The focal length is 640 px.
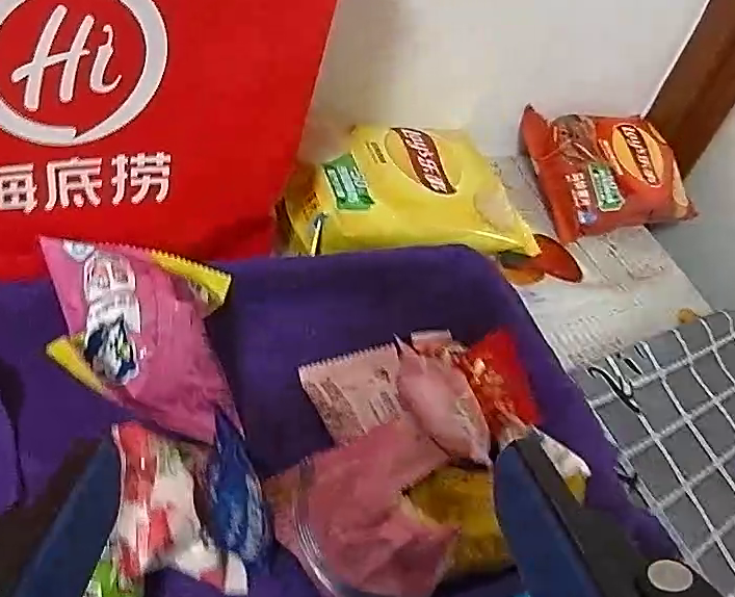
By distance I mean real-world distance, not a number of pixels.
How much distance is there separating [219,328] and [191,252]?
44mm

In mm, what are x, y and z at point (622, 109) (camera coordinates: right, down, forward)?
(262, -188, 594)

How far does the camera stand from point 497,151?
22.02 inches

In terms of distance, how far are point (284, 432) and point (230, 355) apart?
2.04 inches

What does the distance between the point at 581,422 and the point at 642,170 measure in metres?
0.31

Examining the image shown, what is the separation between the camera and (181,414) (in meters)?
0.28

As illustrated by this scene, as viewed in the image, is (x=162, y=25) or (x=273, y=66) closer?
(x=162, y=25)

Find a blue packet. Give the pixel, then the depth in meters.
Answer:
(241, 501), 0.236 meters

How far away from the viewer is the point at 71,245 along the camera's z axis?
0.26 meters

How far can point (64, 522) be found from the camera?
8.4 cm

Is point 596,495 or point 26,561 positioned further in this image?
point 596,495

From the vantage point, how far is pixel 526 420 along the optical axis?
29.7cm

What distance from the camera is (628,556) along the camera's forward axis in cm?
8.2

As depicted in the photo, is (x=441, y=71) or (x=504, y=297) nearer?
(x=504, y=297)

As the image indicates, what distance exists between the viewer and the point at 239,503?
9.24 inches

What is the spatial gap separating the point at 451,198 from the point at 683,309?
234 millimetres

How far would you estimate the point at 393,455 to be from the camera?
260 millimetres

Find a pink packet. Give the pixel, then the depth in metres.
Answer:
[137,340], 0.256 metres

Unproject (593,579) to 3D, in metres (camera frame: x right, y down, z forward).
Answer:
(0.032, 0.038, 0.078)

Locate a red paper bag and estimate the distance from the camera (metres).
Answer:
(70,28), 0.212 metres
